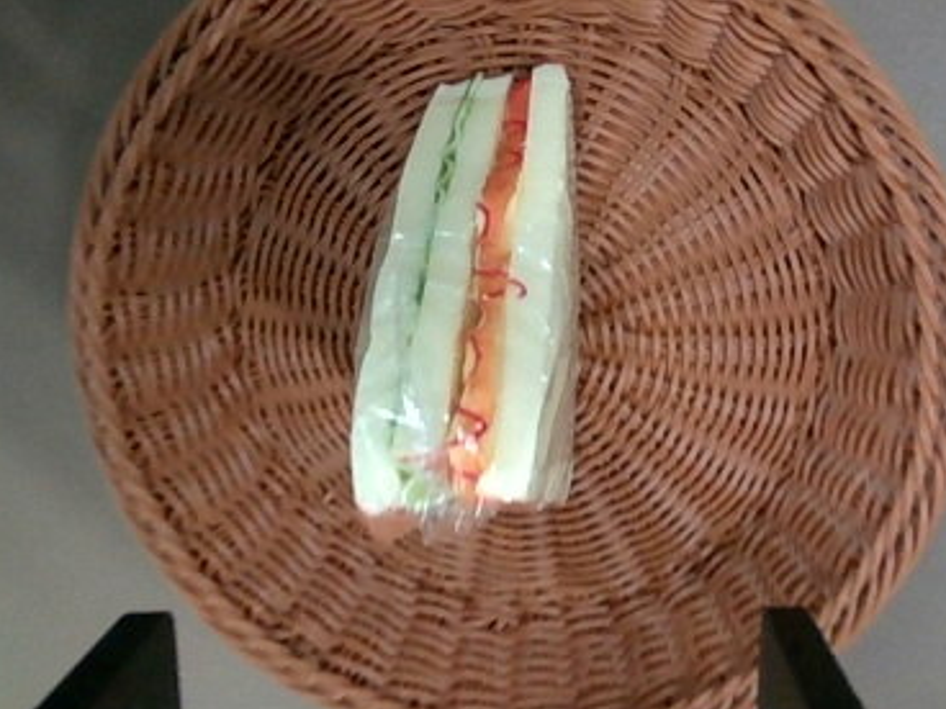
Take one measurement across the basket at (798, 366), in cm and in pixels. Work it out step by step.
Actual size ≈ 28.8 cm
Edge pixels: (180, 585), (861, 55)
Size in pixels = √((861 − 180)² + (585 − 55)²) = 863 px
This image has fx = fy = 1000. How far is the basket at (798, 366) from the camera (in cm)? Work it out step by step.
Distance = focal length × actual size / size in pixels = 1000 × 28.8 / 863 = 33.4 cm
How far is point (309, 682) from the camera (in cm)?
35.3
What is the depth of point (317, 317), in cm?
36.5
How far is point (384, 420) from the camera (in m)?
0.26
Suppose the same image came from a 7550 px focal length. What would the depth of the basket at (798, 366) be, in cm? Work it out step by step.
Distance = focal length × actual size / size in pixels = 7550 × 28.8 / 863 = 252.0 cm
